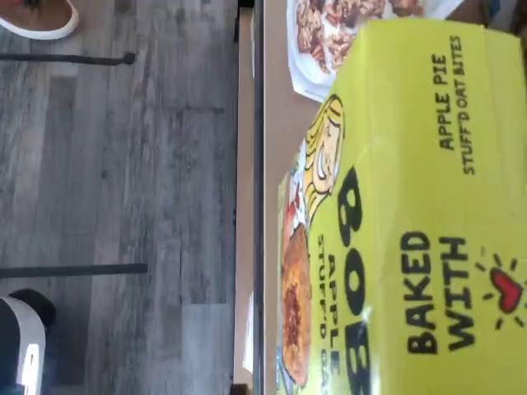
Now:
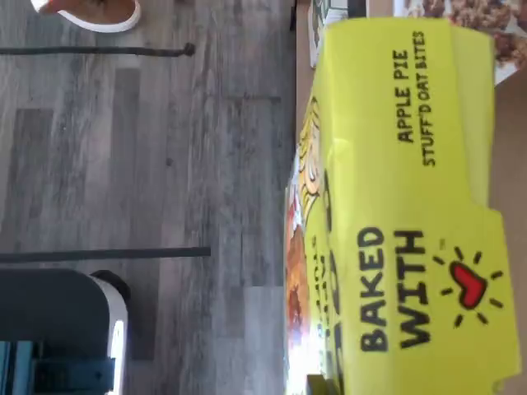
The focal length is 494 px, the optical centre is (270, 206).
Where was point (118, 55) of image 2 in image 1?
[54, 63]
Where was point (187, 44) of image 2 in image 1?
[127, 53]
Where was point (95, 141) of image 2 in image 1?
[25, 151]
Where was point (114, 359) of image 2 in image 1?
[24, 386]
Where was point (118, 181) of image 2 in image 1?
[49, 194]
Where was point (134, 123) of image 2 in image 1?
[68, 133]
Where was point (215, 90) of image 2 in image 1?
[155, 101]
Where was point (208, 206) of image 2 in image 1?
[146, 220]
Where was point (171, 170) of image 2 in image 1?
[107, 183]
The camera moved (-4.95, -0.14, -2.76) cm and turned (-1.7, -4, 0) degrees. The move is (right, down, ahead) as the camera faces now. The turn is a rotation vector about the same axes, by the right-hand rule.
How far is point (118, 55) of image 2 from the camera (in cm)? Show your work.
In image 1: (54, 63)
Lens distortion: small
Corrected for the turn = (54, 63) rotated by (1.7, 4, 0) degrees = (92, 51)
Shift in x = 92 − 118 = -26 px
Pixels from centre = 92 − 270 = -178 px
Depth = (focal length × move right − pixels from centre × move ahead) / shift = (494 × (-4.95) − (-178) × (-2.76)) / (-26) = (-2445.3 − 491.28) / (-26) = -2936.58 / (-26) = 112.9 cm
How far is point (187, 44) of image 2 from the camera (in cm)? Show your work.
In image 1: (127, 53)
Lens distortion: small
Corrected for the turn = (127, 53) rotated by (1.7, 4, 0) degrees = (163, 40)
Shift in x = 163 − 187 = -24 px
Pixels from centre = 163 − 270 = -107 px
Depth = (focal length × move right − pixels from centre × move ahead) / shift = (494 × (-4.95) − (-107) × (-2.76)) / (-24) = (-2445.3 − 295.32) / (-24) = -2740.62 / (-24) = 114.2 cm
